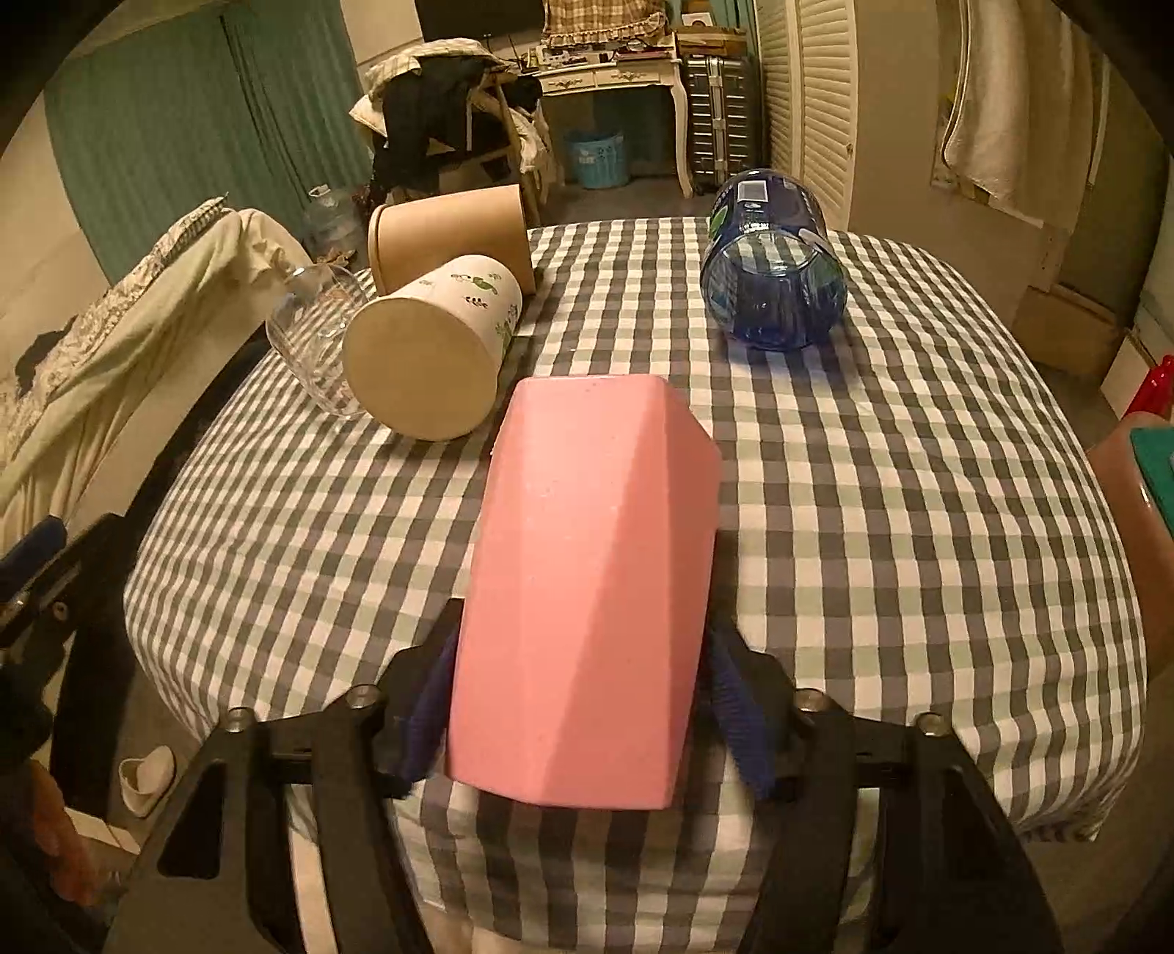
Edge to edge, the pink faceted cup at column 588, row 580 spans 5.2 cm.
The pink faceted cup at column 588, row 580 has a depth from the camera of 8.4 cm.
